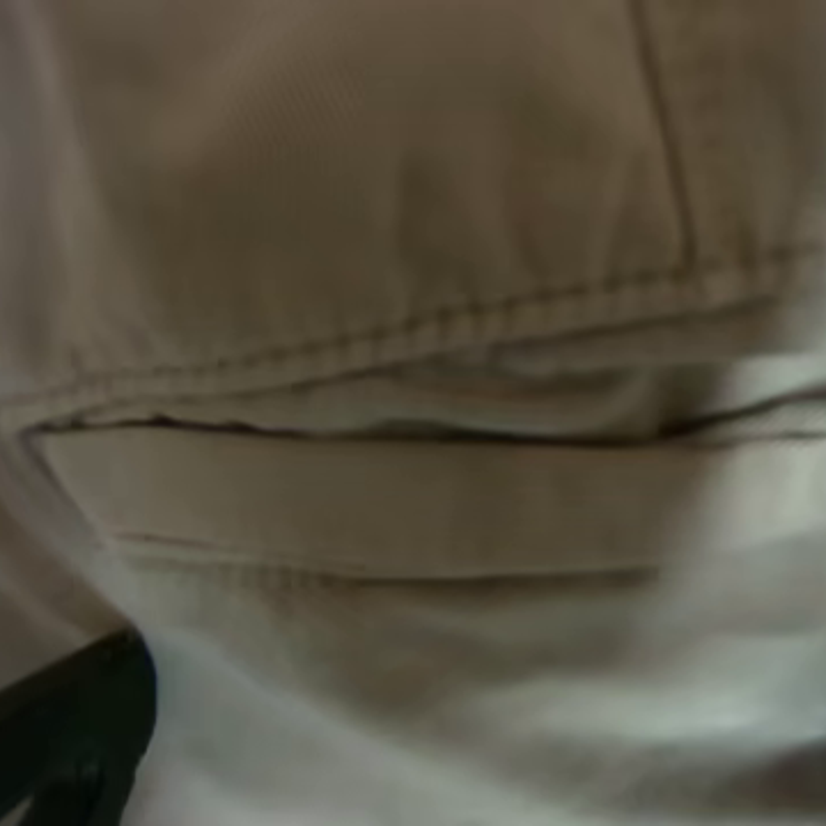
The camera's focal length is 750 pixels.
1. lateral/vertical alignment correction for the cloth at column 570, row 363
7 mm to the right, then 43 mm up
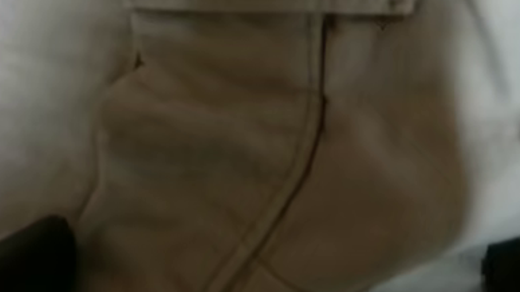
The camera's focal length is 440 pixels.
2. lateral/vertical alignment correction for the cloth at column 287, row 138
1 mm to the right, then 25 mm up
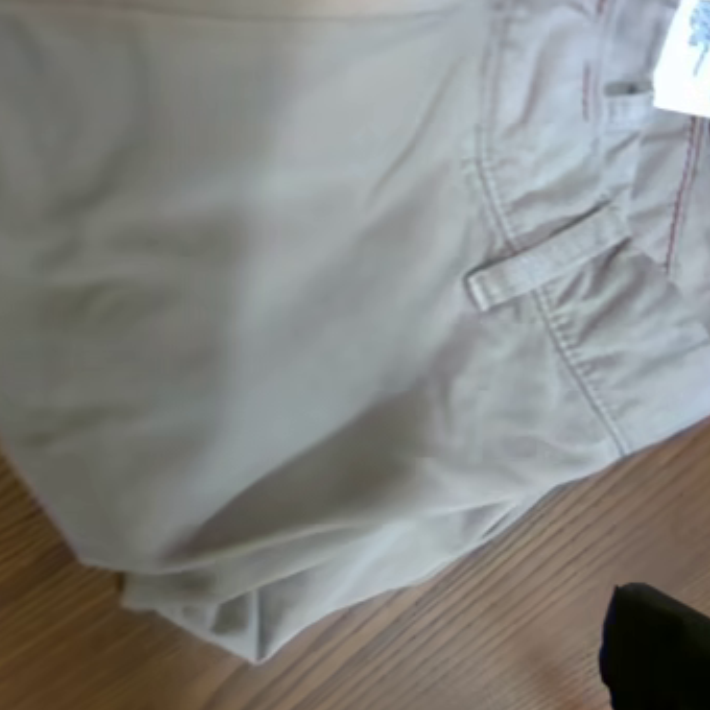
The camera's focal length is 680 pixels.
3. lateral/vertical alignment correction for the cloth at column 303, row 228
5 mm to the right, then 26 mm up
